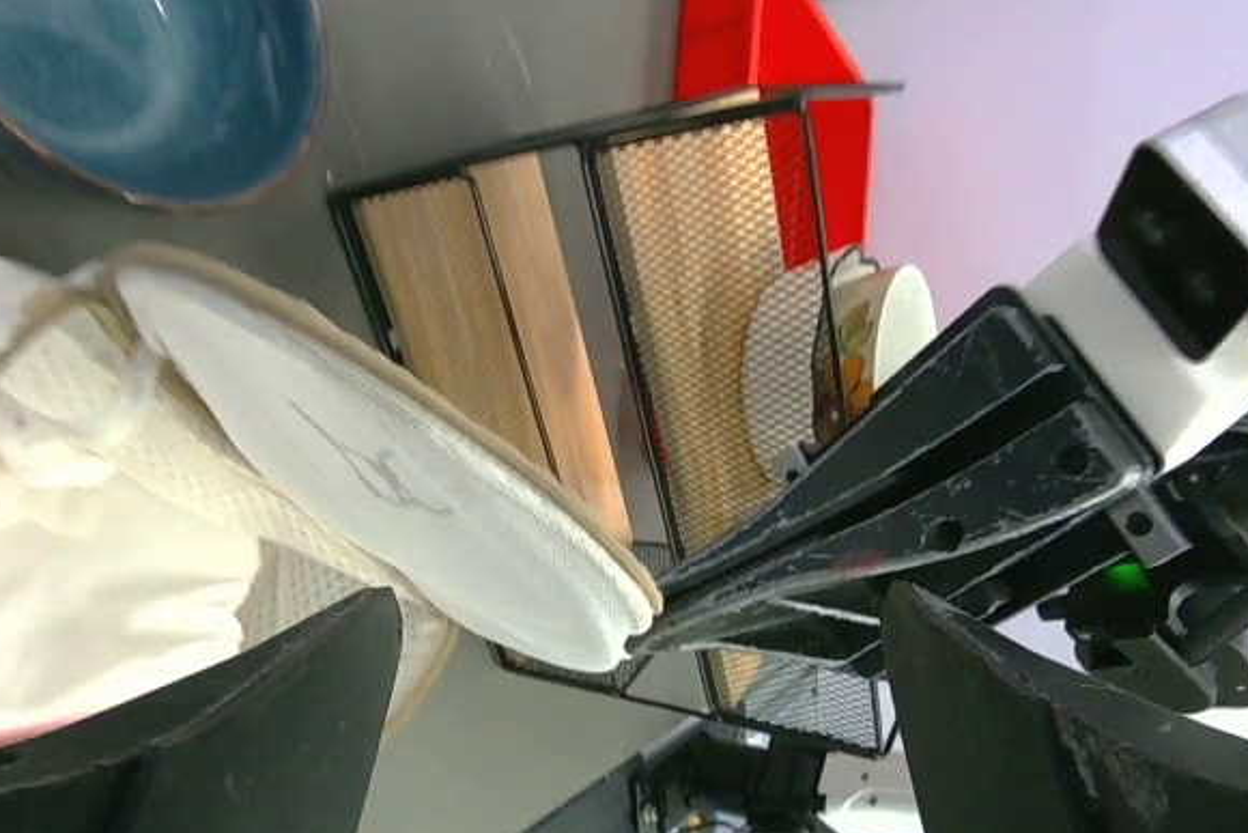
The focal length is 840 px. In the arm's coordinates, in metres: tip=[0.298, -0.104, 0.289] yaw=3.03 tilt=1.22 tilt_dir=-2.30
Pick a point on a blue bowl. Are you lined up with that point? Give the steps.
Blue bowl: pixel (168, 93)
Spot straight below the gripper: (8, 554)
Error right in the image ≈ 0.053 m
Error up in the image ≈ 0.183 m
Image right, in the arm's axes = (cos(yaw), sin(yaw)) = (cos(3.03), sin(3.03)) = (-0.994, 0.111)
Image up, in the arm's axes = (-sin(yaw), cos(yaw)) = (-0.111, -0.994)
Move = error right × image right + error up × image up = 0.053 × (-0.994, 0.111) + 0.183 × (-0.111, -0.994) = (-0.073, -0.176) m
Target = tip + move = (0.298, -0.104) + (-0.073, -0.176) = (0.225, -0.280) m
Length of the move = √((-0.073)² + (-0.176)²) = 0.191 m
Lined up (within 0.02 m)? 0.191 ≥ 0.02, so no
